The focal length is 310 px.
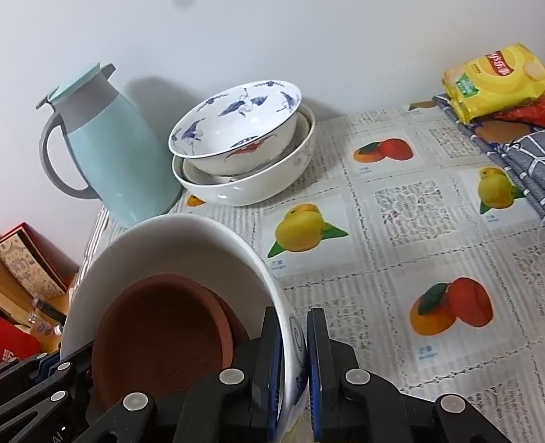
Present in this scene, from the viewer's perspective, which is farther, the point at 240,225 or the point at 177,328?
the point at 240,225

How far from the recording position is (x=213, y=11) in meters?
0.365

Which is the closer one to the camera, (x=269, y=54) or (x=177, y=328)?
(x=177, y=328)

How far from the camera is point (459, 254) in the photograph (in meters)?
0.271

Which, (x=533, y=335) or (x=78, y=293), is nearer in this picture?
(x=78, y=293)

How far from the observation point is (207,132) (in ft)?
1.446

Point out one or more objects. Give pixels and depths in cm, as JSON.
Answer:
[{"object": "table", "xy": [464, 246], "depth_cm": 27.4}, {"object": "fruit-print oilcloth", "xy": [439, 216], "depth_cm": 30.6}]

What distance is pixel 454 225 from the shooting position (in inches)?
11.57

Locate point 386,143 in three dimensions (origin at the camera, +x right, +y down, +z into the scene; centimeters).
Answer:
(16.1, -11.3, 41.2)

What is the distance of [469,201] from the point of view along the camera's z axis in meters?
0.308

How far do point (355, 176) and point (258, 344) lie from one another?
32.0cm

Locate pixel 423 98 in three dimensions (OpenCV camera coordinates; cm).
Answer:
(26.3, -22.2, 47.2)

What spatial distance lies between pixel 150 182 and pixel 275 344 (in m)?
0.383

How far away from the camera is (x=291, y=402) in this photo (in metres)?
0.079

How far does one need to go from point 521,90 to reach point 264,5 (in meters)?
0.385

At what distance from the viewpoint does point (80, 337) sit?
0.128 metres

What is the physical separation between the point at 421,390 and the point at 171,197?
0.407 metres

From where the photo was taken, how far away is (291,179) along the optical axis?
36.0 cm
